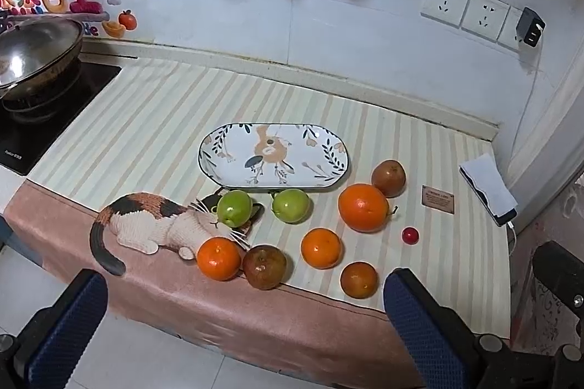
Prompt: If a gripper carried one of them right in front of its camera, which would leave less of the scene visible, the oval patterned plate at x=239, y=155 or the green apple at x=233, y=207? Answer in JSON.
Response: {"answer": "the oval patterned plate"}

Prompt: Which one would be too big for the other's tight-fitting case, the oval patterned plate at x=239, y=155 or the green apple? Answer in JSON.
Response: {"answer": "the oval patterned plate"}

